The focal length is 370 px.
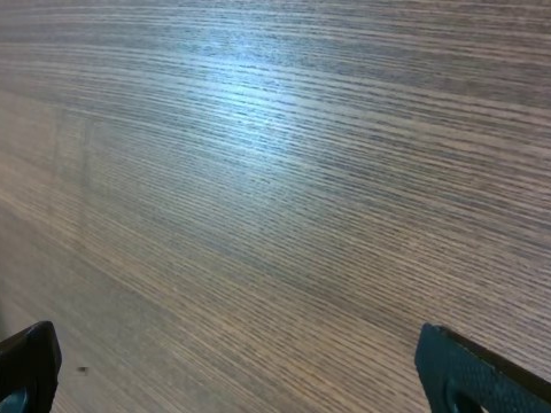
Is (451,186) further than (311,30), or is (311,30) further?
(311,30)

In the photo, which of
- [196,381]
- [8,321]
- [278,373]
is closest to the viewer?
[278,373]

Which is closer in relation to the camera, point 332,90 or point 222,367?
point 332,90

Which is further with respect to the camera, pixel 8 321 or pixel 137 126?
pixel 8 321

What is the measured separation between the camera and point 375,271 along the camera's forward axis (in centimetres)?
16.5

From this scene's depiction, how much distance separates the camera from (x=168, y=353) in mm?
230

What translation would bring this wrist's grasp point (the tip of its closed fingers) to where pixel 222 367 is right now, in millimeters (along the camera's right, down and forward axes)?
(-23, 57, 116)

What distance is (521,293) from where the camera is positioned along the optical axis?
14.2 centimetres

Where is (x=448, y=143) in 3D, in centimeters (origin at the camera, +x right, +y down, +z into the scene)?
(6.6, -2.4, 14.9)

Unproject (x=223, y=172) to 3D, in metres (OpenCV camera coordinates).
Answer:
(-0.028, -0.018, 0.199)

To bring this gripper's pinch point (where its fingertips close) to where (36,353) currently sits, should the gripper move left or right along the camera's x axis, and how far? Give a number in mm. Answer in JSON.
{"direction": "left", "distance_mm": 46}

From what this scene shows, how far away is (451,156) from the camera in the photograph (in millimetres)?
149

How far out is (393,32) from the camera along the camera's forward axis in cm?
15.4

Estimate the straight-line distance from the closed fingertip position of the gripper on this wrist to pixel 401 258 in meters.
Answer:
0.090

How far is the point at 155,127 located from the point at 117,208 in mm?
63

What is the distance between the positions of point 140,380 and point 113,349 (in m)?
0.031

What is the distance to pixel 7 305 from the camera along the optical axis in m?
0.326

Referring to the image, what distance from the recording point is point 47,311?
0.963 feet

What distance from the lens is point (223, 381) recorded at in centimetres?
21.1

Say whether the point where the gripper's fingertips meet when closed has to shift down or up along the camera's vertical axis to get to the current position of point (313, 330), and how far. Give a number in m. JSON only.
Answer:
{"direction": "down", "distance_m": 0.025}

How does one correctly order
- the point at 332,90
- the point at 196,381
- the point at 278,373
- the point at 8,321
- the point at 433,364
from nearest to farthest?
1. the point at 433,364
2. the point at 332,90
3. the point at 278,373
4. the point at 196,381
5. the point at 8,321

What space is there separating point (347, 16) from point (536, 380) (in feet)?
0.482

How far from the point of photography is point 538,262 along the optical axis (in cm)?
13.9

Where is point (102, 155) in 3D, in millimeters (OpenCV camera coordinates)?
(-118, -35, 245)

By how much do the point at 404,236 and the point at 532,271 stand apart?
0.044 meters

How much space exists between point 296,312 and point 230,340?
4.7 centimetres

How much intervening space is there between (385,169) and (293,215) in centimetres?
4.7
